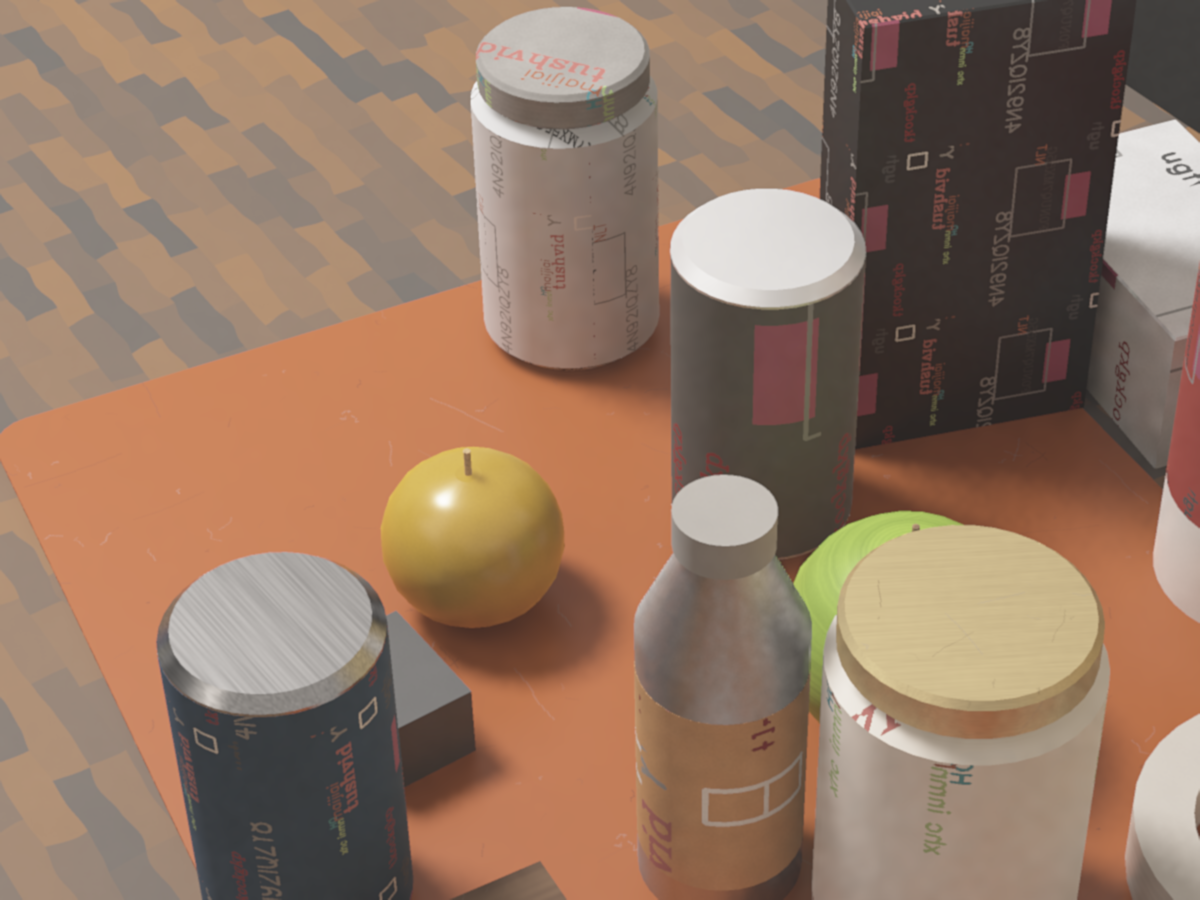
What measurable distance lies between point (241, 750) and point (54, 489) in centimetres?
27.3

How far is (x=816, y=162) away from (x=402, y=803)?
441 millimetres

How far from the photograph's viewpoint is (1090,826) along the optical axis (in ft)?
2.77

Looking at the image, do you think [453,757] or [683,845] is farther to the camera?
[453,757]

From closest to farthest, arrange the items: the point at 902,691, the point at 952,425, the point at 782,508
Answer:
the point at 902,691 → the point at 782,508 → the point at 952,425

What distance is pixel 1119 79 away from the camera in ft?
2.98

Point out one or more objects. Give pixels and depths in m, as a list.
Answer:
- can (287,732): 0.733 m

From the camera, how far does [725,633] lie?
2.450 feet

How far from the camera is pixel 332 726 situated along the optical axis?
2.424ft

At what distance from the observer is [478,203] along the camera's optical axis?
3.287 feet

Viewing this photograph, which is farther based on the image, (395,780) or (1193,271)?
(1193,271)

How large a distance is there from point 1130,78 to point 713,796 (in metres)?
0.84

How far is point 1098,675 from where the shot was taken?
0.74m

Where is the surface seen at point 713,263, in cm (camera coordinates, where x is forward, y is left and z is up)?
(87.6, -3.8, 6.2)

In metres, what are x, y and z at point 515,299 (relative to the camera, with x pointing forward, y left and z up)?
(1.007, 0.032, 0.058)

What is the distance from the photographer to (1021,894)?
2.493 feet

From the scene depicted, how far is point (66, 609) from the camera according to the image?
93.4cm

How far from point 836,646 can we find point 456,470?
0.20 metres
